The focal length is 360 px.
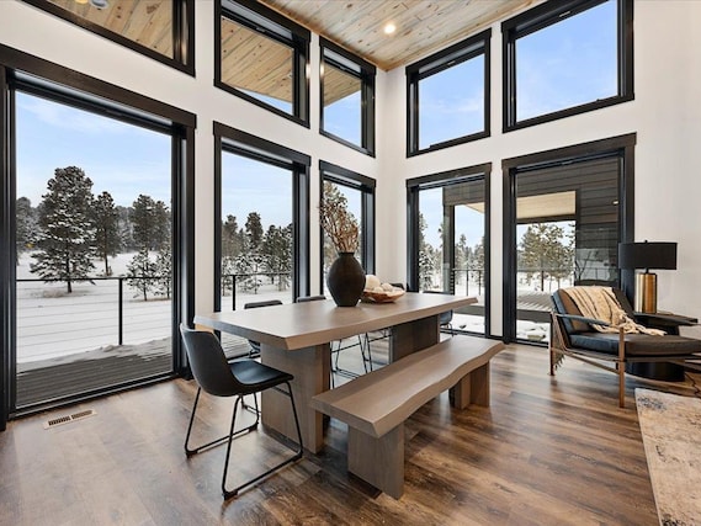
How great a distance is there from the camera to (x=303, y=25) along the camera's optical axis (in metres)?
4.55

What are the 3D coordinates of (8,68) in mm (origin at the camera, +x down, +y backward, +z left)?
(-1316, -2338, 2316)

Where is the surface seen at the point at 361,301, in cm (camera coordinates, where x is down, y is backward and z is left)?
(32, -300, -9)

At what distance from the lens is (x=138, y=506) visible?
5.15 ft

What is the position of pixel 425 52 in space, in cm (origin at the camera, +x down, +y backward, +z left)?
(-318, -542, -113)

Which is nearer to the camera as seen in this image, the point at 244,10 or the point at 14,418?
the point at 14,418

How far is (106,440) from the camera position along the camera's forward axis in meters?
2.14

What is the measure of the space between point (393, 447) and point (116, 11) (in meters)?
3.97

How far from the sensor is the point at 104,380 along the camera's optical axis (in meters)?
2.95

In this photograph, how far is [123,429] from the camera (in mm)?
2284

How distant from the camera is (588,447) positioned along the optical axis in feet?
6.99

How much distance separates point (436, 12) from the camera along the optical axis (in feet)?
14.6

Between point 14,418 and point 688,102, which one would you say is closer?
point 14,418

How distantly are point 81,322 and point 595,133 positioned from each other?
555cm

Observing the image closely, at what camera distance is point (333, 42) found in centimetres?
498

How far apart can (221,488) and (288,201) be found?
341cm

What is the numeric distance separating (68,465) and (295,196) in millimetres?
3462

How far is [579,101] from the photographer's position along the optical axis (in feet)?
14.2

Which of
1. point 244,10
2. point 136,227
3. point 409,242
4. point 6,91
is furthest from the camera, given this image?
point 409,242

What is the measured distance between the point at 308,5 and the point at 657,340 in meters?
4.85

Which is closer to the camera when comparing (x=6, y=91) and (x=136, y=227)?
(x=6, y=91)

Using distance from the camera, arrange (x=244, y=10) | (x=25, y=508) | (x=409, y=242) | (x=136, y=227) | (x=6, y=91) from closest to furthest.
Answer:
(x=25, y=508)
(x=6, y=91)
(x=136, y=227)
(x=244, y=10)
(x=409, y=242)

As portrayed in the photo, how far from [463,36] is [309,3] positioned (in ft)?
7.34
